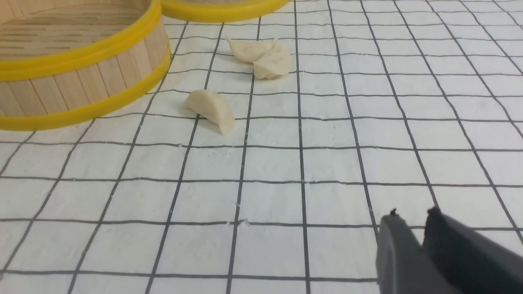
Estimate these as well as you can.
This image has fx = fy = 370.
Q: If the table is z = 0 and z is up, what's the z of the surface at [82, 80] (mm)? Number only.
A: 40
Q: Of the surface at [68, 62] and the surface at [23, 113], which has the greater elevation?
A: surface at [68, 62]
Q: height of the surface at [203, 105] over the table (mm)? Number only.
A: 16
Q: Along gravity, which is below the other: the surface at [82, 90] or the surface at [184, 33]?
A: surface at [184, 33]
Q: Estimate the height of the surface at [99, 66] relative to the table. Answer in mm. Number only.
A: 49
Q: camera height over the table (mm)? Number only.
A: 216
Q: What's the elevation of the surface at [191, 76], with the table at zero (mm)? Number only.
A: 0
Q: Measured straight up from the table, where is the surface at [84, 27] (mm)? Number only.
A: 27
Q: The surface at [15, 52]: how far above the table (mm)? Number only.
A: 25
